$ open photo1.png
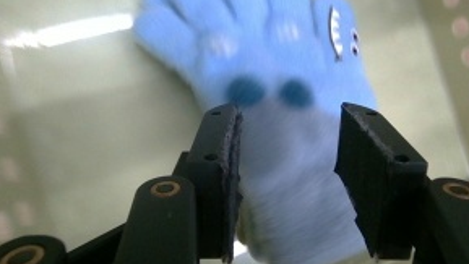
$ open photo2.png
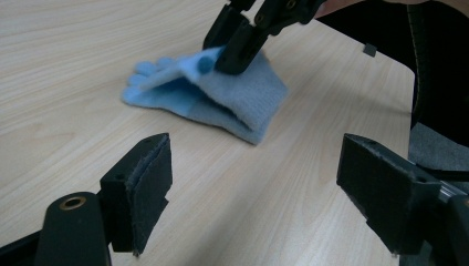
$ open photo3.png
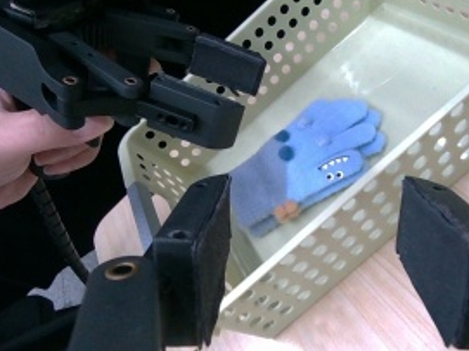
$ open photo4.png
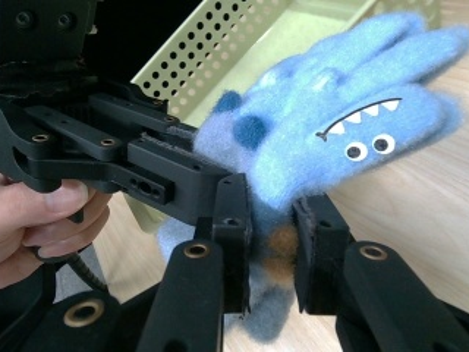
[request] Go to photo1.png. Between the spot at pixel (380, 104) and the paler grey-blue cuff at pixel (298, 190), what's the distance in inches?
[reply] The paler grey-blue cuff at pixel (298, 190) lies at a distance from the spot at pixel (380, 104) of about 3.0 inches.
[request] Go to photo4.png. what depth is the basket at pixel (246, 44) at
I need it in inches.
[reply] The camera is separated from the basket at pixel (246, 44) by 15.8 inches.
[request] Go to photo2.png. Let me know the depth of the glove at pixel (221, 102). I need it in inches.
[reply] Seen from the camera, the glove at pixel (221, 102) lies at a depth of 7.4 inches.
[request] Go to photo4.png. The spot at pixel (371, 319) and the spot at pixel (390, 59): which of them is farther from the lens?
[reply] Comparing the spot at pixel (371, 319) with the spot at pixel (390, 59), the object at greater depth is the spot at pixel (390, 59).
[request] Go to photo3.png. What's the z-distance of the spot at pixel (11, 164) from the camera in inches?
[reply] By my estimate, the spot at pixel (11, 164) is 7.8 inches from the camera.
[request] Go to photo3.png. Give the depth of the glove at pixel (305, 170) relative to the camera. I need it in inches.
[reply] The glove at pixel (305, 170) appears at a camera distance of 11.3 inches.
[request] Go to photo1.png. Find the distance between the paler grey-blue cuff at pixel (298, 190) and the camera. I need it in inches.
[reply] Along the camera's viewing axis, the paler grey-blue cuff at pixel (298, 190) is 5.0 inches out.
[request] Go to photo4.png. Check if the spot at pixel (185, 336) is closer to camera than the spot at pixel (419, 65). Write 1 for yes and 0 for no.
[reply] 1
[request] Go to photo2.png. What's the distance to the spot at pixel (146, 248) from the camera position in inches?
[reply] The range from the camera to the spot at pixel (146, 248) is 5.3 inches.
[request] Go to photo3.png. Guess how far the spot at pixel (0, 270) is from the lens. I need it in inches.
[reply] Looking through the camera, the spot at pixel (0, 270) is about 50.5 inches away.
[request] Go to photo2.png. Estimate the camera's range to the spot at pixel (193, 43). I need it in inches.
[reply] The estimated depth of the spot at pixel (193, 43) from the camera is 11.4 inches.
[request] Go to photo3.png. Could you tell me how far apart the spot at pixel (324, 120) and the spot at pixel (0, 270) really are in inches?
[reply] The actual distance between the spot at pixel (324, 120) and the spot at pixel (0, 270) is close to 51.8 inches.
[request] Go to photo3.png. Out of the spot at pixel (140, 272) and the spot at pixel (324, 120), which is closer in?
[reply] In the comparison between the spot at pixel (140, 272) and the spot at pixel (324, 120), the closer to the camera is the spot at pixel (140, 272).
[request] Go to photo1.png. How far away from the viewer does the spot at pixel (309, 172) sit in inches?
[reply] The range from the camera to the spot at pixel (309, 172) is 5.0 inches.
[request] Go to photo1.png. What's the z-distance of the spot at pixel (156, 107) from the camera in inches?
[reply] Seen from the camera, the spot at pixel (156, 107) lies at a depth of 6.0 inches.
